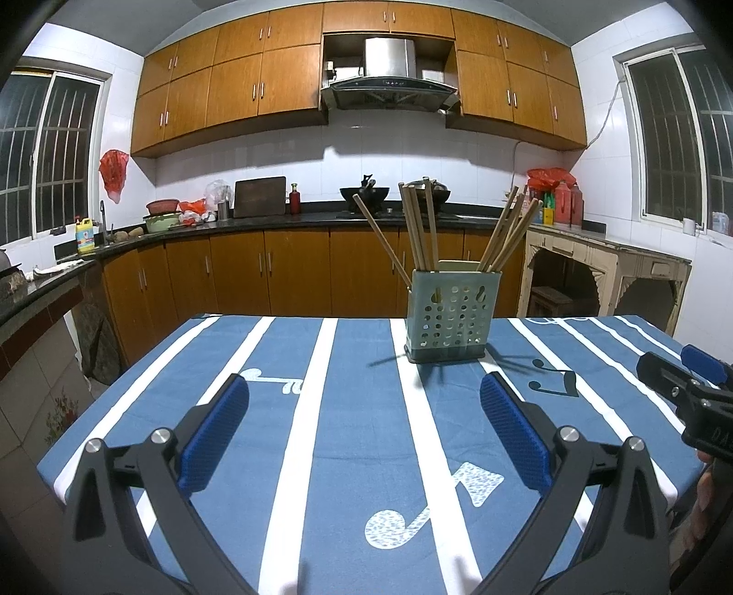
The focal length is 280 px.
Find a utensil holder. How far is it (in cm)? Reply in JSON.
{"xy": [449, 304], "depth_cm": 38.0}
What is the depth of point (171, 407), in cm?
27.6
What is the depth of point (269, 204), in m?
1.901
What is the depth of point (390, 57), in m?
1.342
